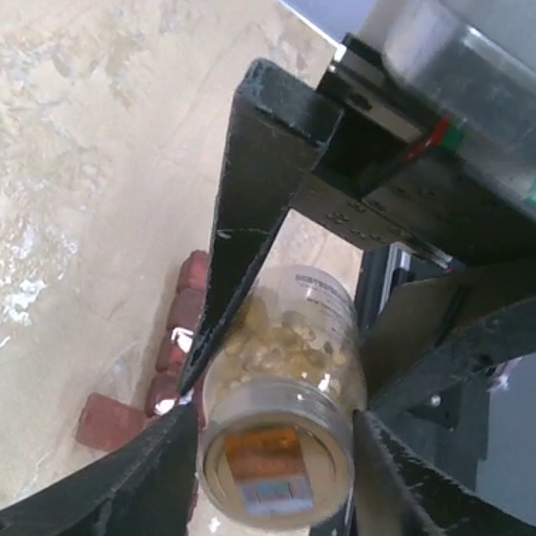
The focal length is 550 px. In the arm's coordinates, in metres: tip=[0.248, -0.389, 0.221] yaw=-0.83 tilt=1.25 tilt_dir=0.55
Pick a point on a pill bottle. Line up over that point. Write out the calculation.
Pill bottle: at (285, 383)
Where the gripper would land: (272, 419)
Error right in the picture ≈ -0.001 m
Error up in the picture ≈ 0.008 m
Picture right, in the arm's axes = (cos(yaw), sin(yaw)) = (cos(-0.83), sin(-0.83)) = (0.675, -0.738)
Picture up, in the arm's axes = (-sin(yaw), cos(yaw)) = (0.738, 0.675)
Move = error right × picture right + error up × picture up = -0.001 × (0.675, -0.738) + 0.008 × (0.738, 0.675) = (0.005, 0.006) m
Target = tip + move = (0.248, -0.389) + (0.005, 0.006) = (0.253, -0.383) m
Length of the move = √(0.005² + 0.006²) = 0.008 m
Lined up before the move (within 0.02 m)? 0.008 < 0.02, so yes
